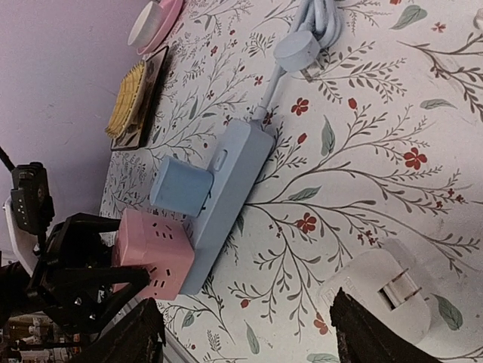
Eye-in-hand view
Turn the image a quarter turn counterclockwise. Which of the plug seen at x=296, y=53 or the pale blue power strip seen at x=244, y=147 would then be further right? the pale blue power strip
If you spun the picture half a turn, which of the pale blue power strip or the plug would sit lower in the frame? the plug
